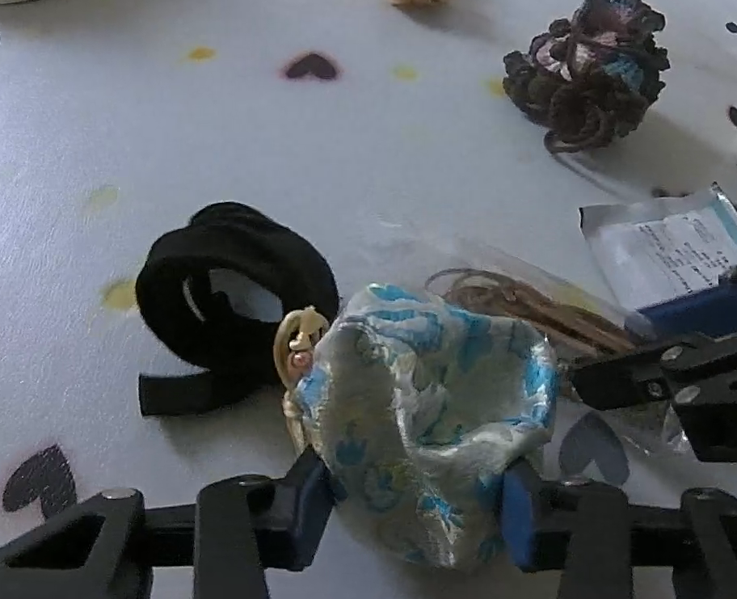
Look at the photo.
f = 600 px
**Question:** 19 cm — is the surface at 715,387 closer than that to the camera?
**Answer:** yes

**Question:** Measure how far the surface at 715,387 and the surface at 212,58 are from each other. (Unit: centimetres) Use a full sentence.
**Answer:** The estimated distance from the surface at 212,58 to the surface at 715,387 is 28.6 cm.

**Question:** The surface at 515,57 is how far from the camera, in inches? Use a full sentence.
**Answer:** The surface at 515,57 sits 11.7 in from the camera.

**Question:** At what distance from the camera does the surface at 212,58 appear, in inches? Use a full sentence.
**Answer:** From the lens, the surface at 212,58 is about 11.8 in away.

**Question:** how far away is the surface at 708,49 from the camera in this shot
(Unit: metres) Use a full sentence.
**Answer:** The distance between the lens and the surface at 708,49 is 0.399 m.

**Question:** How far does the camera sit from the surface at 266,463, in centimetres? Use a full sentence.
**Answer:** In camera coordinates, the surface at 266,463 has a depth of 18.7 cm.

